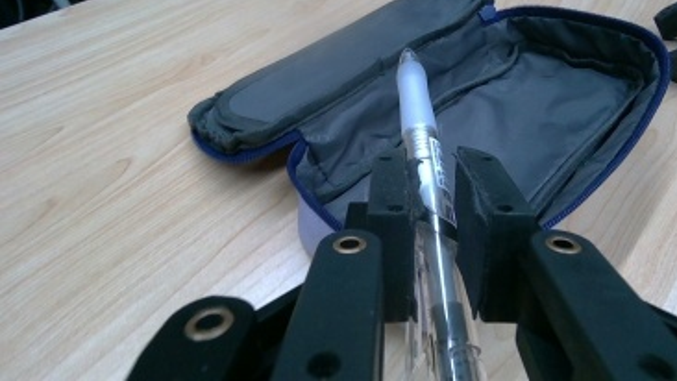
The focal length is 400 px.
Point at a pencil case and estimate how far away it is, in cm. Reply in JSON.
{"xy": [548, 76], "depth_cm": 26.9}
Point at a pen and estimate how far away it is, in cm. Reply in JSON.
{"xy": [443, 330], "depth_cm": 7.7}
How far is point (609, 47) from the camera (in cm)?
24.8
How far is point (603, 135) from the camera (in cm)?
21.2
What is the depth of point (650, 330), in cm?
5.2
